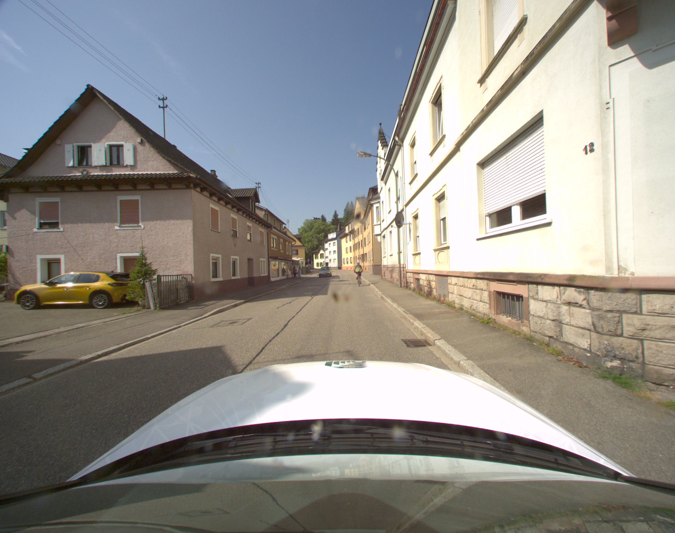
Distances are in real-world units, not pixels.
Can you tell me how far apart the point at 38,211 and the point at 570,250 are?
19.3 m

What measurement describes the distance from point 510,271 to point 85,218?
16.8 metres

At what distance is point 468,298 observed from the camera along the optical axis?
6630mm

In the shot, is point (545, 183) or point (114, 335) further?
point (114, 335)

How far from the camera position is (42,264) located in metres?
11.8

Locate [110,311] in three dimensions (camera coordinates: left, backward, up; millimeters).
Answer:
(8712, -9478, -1712)

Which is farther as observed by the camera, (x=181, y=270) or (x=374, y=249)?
(x=374, y=249)

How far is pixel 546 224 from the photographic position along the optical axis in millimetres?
3972

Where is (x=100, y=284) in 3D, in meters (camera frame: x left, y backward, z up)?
(9.44, -9.85, -0.76)

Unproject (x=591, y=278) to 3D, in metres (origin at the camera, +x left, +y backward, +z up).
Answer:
(-3.09, -3.14, -0.17)

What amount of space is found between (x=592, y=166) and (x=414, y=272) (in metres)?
9.29

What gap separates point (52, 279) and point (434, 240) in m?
14.7

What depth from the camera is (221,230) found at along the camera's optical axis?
48.2 feet

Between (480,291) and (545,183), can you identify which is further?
(480,291)

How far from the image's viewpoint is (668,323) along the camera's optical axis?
2.72 meters

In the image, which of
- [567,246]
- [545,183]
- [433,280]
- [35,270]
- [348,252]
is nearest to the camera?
[567,246]

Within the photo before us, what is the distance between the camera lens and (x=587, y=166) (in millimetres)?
3254

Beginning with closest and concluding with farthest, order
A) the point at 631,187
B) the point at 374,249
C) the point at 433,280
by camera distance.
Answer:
the point at 631,187 → the point at 433,280 → the point at 374,249

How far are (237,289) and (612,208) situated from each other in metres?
17.3

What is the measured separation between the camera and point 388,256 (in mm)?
20886

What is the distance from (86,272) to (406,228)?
14.5 metres

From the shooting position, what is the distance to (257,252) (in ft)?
69.2

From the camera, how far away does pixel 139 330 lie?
6.83 meters
